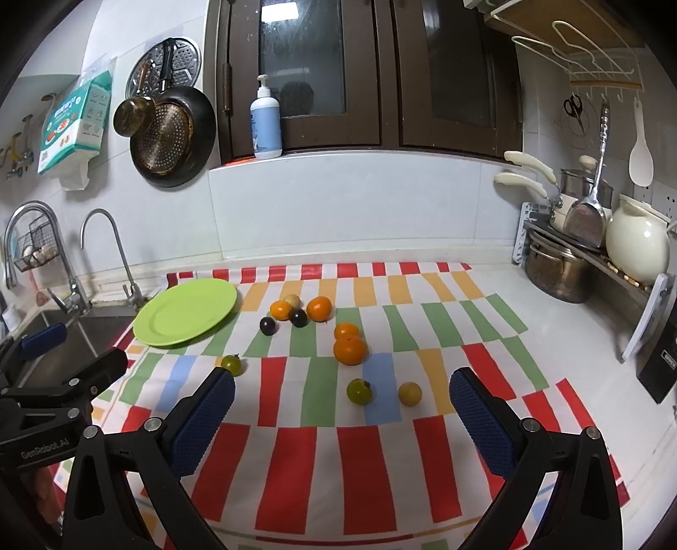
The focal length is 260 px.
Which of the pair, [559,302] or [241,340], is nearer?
[241,340]

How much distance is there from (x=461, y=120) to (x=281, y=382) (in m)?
0.65

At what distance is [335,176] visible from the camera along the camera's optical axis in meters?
0.48

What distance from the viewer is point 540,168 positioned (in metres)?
0.38

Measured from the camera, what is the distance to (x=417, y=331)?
371mm

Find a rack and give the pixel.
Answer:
[611,263]

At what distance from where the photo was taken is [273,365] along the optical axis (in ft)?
1.05

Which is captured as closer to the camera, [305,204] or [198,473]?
[198,473]

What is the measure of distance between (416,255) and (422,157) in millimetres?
213

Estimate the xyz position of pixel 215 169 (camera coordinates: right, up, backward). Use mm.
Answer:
(-258, 248, -446)

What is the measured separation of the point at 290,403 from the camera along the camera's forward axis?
0.881ft

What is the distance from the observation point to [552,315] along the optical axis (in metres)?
0.38

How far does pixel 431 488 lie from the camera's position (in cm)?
17.3

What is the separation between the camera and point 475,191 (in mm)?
498

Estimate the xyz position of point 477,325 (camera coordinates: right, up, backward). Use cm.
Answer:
(21.4, -5.4, -37.1)

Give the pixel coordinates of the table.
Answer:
(567, 330)

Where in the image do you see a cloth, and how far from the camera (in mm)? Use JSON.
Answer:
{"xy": [363, 473], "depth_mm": 194}

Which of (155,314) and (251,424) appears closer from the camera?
(251,424)

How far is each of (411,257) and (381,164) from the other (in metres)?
0.21

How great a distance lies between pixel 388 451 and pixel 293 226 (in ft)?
1.46
